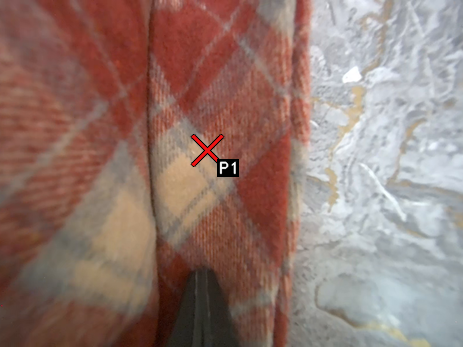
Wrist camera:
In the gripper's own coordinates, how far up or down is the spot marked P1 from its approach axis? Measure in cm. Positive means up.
5.7

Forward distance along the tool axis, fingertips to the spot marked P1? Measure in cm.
1.8

